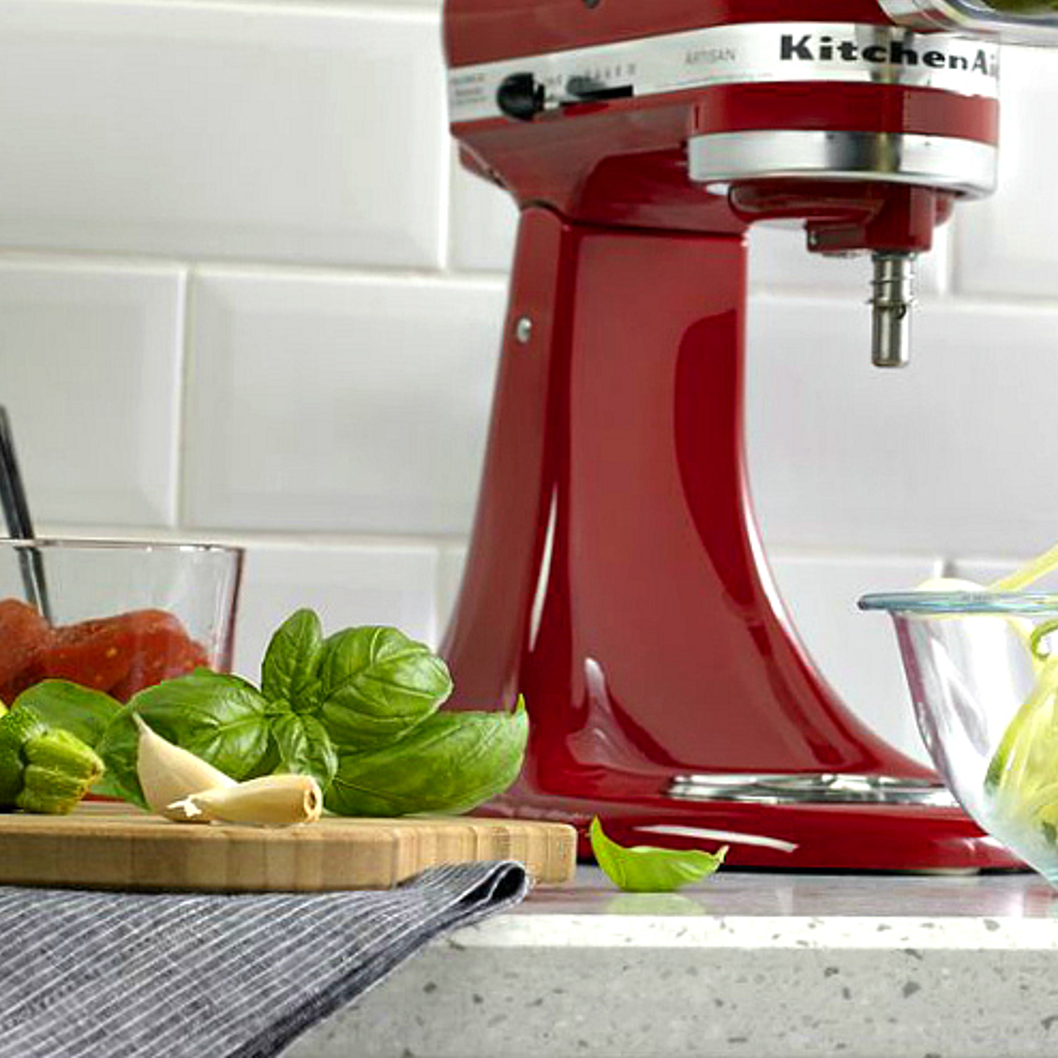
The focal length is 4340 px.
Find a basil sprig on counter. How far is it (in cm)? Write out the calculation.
Position in the image: (333, 722)
Endpoints: (127, 707), (527, 737)
Apparent span = √((527 − 127)² + (737 − 707)²) = 401 px
True span ≈ 12.6 cm
Depth = focal length × true span / apparent span = 4340 × 12.6 / 401 = 136.4 cm
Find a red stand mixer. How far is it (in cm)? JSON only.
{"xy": [866, 148], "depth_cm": 149.9}
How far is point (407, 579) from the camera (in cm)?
177.1
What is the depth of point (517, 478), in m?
1.588
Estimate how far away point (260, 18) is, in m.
1.776
